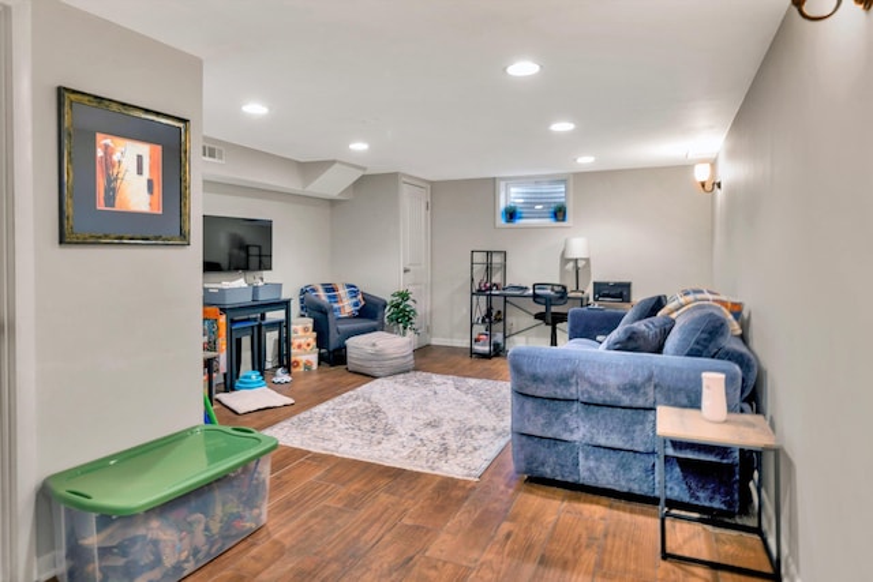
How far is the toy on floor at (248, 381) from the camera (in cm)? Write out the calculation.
Edge pixels: (234, 387), (265, 381)
True size ≈ 28.2 cm
Size in the image = √((265 - 234)² + (387 - 381)²) = 32 px
Focal length ≈ 530 px
Distance from the camera = focal length · true size / size in the image = 530 · 28.2 / 32 = 467.1 cm
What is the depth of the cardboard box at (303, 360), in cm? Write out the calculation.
Edge pixels: (291, 360), (318, 360)
True size ≈ 28.3 cm
Size in the image = 318 - 291 = 27 px
Distance from the camera = focal length · true size / size in the image = 530 · 28.3 / 27 = 555.5 cm
